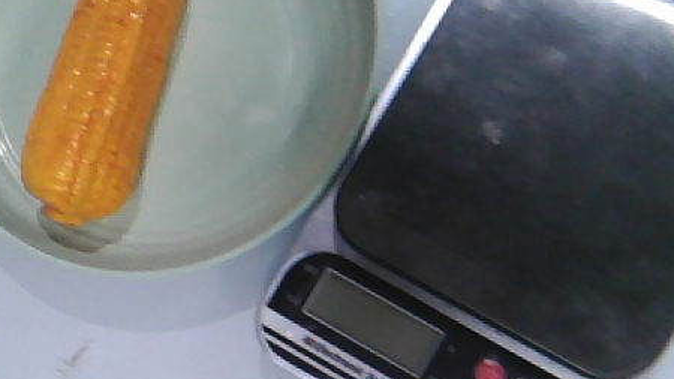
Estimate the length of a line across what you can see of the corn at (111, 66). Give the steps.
Real size: about 4.3 cm
Edges: (59, 52), (163, 80)
Apparent size = sqrt((163 - 59)^2 + (80 - 52)^2) = 108 px
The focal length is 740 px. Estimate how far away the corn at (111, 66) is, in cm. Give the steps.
Distance from the camera = focal length * real size / apparent size = 740 * 4.3 / 108 = 29.5 cm
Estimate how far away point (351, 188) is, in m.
0.285
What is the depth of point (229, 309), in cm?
32.5
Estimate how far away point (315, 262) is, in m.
0.298
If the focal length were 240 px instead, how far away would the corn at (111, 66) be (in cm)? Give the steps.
Distance from the camera = focal length * real size / apparent size = 240 * 4.3 / 108 = 9.6 cm
